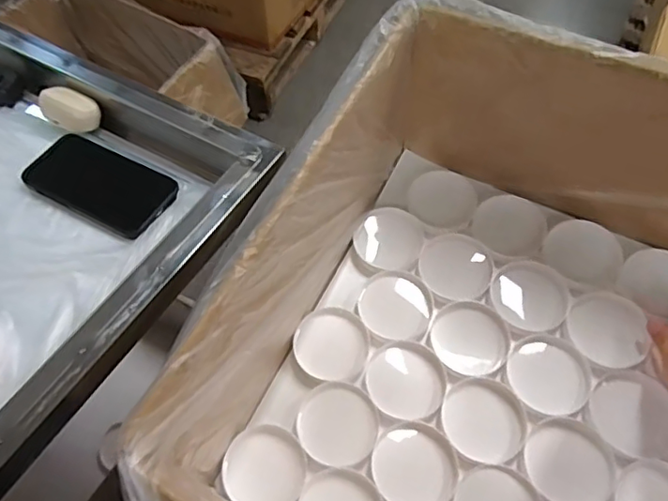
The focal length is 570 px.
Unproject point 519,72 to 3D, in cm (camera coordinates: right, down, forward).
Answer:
(17.2, -16.6, 53.0)

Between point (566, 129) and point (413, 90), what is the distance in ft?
0.514

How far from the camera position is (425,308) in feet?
1.979

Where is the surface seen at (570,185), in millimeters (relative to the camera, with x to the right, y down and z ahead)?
(260, -72, 634)

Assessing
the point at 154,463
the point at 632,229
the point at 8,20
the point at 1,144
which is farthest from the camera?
the point at 8,20

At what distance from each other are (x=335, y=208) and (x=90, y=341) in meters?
0.240

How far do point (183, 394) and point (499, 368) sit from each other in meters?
0.335

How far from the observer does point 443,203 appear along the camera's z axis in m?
0.652

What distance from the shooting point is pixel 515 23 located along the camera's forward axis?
0.501 metres

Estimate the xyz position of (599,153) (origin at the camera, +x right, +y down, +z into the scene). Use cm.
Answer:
(26.3, -9.7, 57.3)

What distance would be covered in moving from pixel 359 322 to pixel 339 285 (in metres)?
0.058

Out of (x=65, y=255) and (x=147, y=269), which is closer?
(x=147, y=269)

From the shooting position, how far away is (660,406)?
55.1cm

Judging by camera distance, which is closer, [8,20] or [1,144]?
[1,144]

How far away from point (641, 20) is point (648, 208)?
4.918 feet

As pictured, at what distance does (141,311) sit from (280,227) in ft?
0.423

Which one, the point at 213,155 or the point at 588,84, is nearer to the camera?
the point at 588,84

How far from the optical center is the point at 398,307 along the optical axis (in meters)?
0.606

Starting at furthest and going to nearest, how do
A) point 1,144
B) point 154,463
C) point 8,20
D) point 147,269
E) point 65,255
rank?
1. point 8,20
2. point 1,144
3. point 65,255
4. point 147,269
5. point 154,463

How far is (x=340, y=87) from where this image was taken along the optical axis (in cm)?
49.0

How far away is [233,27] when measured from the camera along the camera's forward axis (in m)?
1.583

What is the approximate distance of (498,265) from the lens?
62.3 cm

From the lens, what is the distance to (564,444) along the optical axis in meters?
0.540
